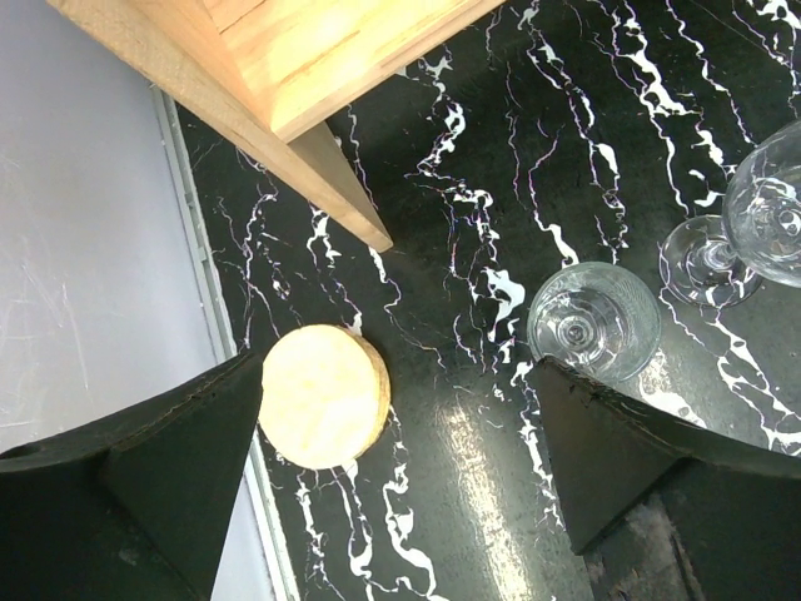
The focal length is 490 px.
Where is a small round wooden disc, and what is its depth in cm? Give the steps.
Pixel: (323, 412)
Edge pixels: (319, 469), (331, 325)
Apparent size = √((331 - 319)² + (469 - 325)²) = 144 px
Physical size ≈ 10.8 cm
Depth = focal length · physical size / apparent size = 490 · 10.8 / 144 = 36.8 cm
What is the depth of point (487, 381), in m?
0.38
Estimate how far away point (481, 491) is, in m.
0.37
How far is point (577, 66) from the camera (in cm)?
39.0
